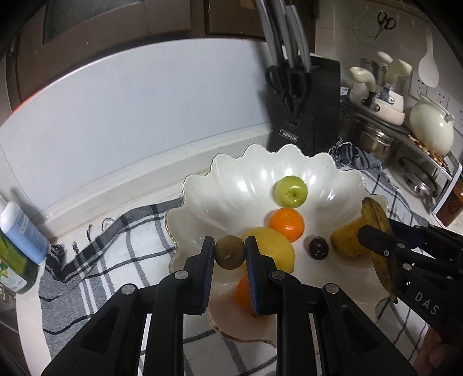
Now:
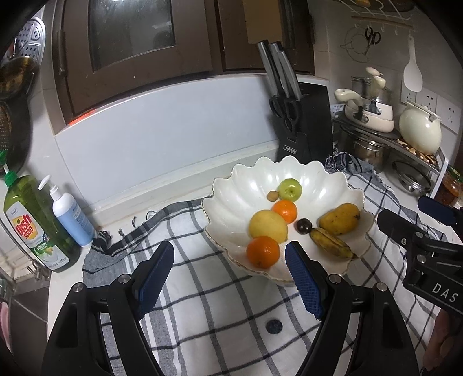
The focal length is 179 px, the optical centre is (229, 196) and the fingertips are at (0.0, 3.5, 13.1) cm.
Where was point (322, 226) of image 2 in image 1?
[337, 245]
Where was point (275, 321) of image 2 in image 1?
out of view
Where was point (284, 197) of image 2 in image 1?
[285, 202]
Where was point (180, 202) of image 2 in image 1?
[142, 206]
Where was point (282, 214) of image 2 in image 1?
[284, 231]
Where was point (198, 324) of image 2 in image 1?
out of view
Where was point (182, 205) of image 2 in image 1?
[145, 211]
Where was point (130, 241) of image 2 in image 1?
[82, 263]
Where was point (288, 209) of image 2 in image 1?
[293, 224]
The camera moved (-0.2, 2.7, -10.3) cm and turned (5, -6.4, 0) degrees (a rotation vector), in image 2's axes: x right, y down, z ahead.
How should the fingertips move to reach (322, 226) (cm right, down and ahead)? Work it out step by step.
Match in image 1: (337, 245)
Lens distortion: too large to triangulate
Depth by eye ≈ 27.3 cm
Right of the camera ≈ 16.0 cm
Down from the camera ≈ 5.1 cm
From the fingertips = (right, down, depth) - fingertips = (16.0, 5.1, 27.3) - (0.0, 3.5, 13.1) = (16.0, 1.6, 14.2) cm
Between the fingers? no
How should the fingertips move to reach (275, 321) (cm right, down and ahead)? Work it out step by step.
Match in image 1: out of view, so can't triangulate
Depth by eye ≈ 18.2 cm
Right of the camera ≈ 5.9 cm
Down from the camera ≈ 16.0 cm
From the fingertips = (right, down, depth) - fingertips = (5.9, 16.0, 18.2) - (0.0, 3.5, 13.1) = (5.9, 12.5, 5.1) cm
Between the fingers? no
